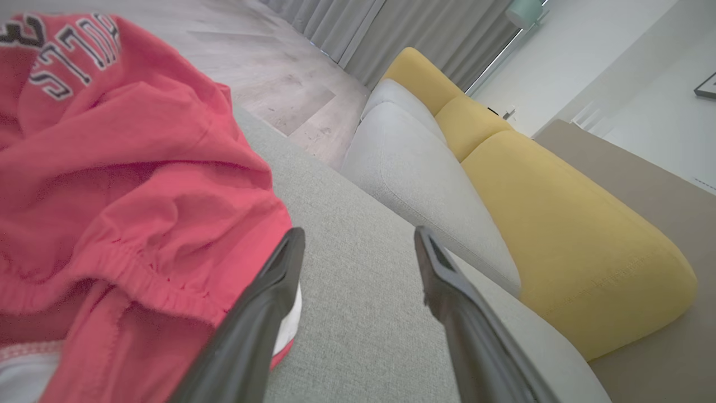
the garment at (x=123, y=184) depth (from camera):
13.4cm
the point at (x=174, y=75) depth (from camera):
17.0cm
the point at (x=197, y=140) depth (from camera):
15.1cm
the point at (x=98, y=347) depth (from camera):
9.8cm
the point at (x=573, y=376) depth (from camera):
44.9cm
